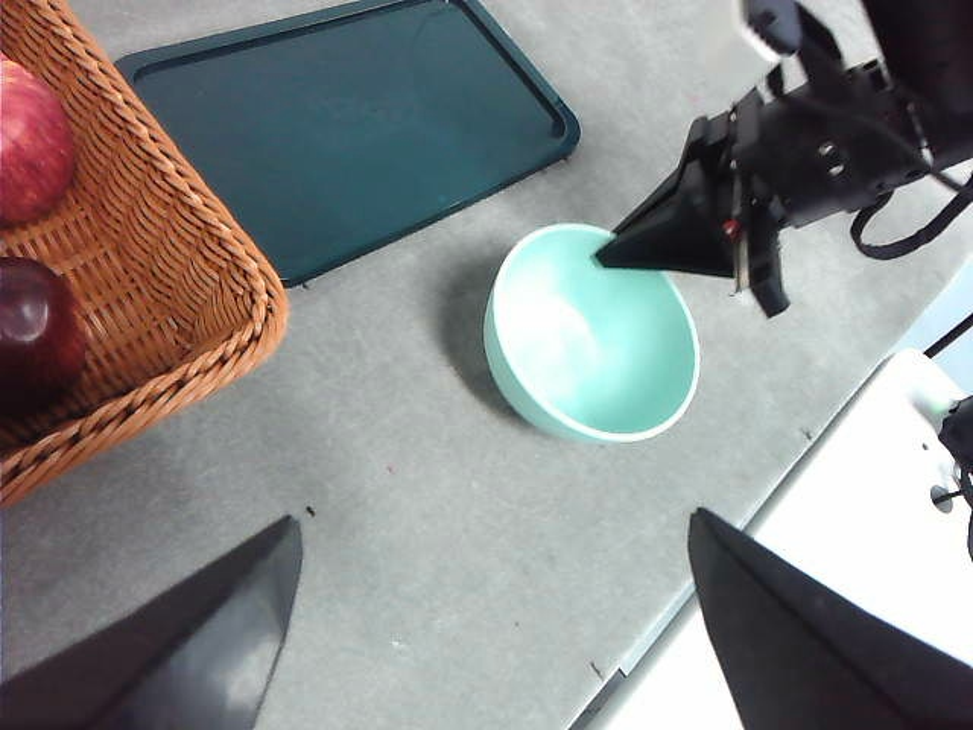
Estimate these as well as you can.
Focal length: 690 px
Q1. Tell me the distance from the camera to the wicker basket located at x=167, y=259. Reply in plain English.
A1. The estimated depth of the wicker basket located at x=167, y=259 from the camera is 319 millimeters.

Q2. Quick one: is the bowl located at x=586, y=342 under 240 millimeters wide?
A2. yes

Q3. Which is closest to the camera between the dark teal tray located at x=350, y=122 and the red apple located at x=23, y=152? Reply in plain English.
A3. Looking at the dark teal tray located at x=350, y=122 and the red apple located at x=23, y=152, the camera sits closer to the red apple.

